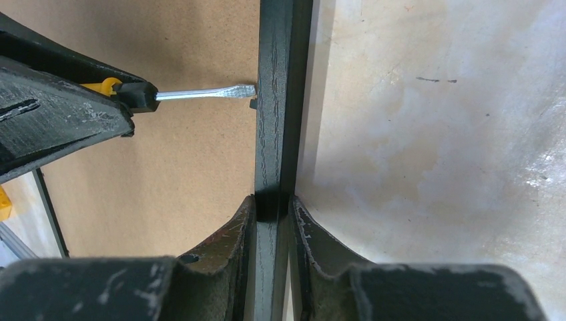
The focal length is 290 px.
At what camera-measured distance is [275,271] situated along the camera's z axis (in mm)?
150

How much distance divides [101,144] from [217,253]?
0.691 feet

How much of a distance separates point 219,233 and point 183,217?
4.82 inches

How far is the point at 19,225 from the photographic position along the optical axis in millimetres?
522

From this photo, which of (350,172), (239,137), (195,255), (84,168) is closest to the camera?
(195,255)

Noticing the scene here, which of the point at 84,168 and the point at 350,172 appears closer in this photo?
the point at 350,172

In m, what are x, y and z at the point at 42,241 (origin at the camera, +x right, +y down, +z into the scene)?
(-0.400, 0.131, 0.474)

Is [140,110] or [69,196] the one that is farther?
[69,196]

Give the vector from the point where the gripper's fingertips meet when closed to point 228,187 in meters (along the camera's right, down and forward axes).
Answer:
(-0.027, -0.006, 0.017)

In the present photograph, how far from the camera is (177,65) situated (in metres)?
0.151

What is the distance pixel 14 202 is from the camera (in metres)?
0.489

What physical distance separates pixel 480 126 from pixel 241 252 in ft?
0.283

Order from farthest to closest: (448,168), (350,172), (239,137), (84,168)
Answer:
(84,168) > (239,137) > (350,172) > (448,168)

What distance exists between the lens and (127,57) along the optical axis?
0.561ft

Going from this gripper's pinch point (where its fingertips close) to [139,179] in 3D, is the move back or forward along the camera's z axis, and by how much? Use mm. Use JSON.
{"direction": "forward", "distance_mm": 71}

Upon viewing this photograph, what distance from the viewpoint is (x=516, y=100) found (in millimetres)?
87

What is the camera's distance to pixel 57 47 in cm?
12.9

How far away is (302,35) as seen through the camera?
112 mm

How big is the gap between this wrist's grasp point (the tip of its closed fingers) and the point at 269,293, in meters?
0.051

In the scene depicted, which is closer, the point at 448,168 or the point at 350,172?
the point at 448,168

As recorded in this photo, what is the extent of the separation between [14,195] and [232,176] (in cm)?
52.1

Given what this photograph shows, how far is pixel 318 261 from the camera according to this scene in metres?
0.071

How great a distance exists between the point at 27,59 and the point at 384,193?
0.168 m

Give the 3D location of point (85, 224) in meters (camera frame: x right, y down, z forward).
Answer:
(-0.227, 0.071, 0.328)

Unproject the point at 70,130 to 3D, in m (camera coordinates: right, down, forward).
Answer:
(-0.090, -0.014, 0.120)

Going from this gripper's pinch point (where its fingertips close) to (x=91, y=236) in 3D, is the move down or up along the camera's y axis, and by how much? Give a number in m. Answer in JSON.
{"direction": "down", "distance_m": 0.065}
